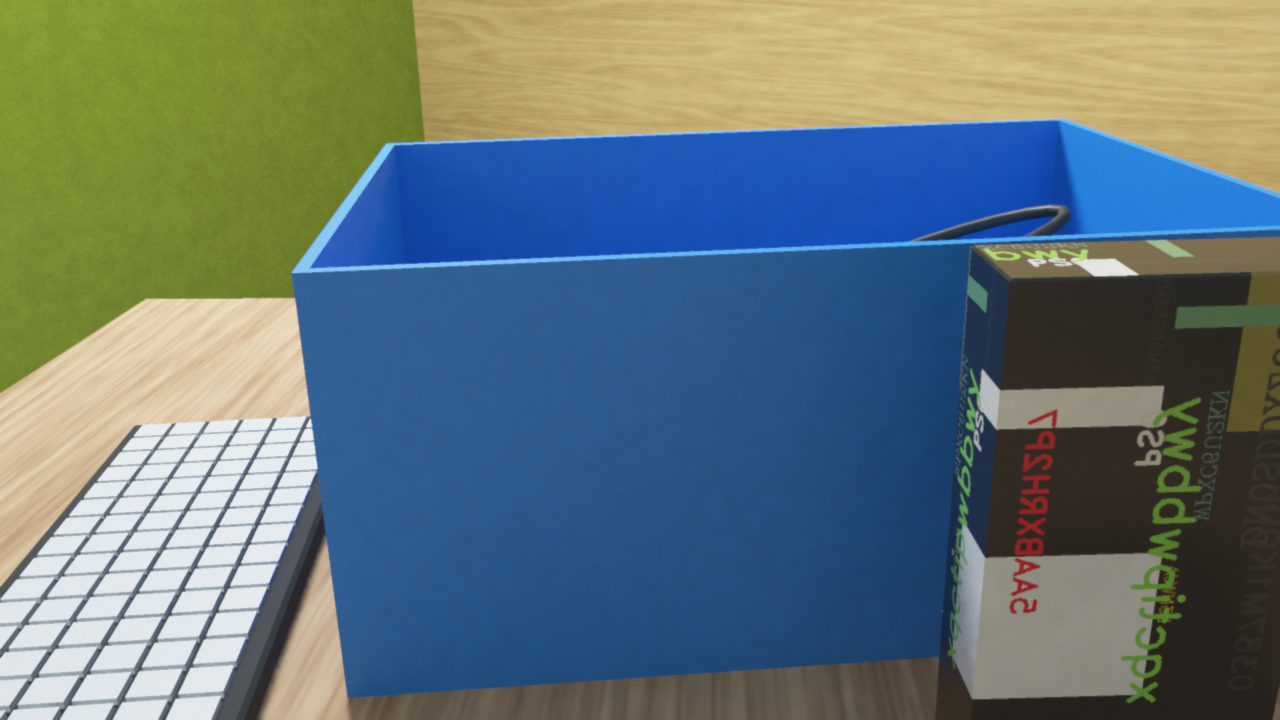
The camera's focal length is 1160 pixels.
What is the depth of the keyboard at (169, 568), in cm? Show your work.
Physical span ≈ 13.2 cm
Edge pixels: (15, 568), (310, 568)
Apparent span = 310 − 15 = 295 px
Depth = focal length × physical span / apparent span = 1160 × 13.2 / 295 = 51.9 cm
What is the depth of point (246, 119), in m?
3.583
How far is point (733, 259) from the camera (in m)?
0.401
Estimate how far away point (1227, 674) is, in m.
0.347
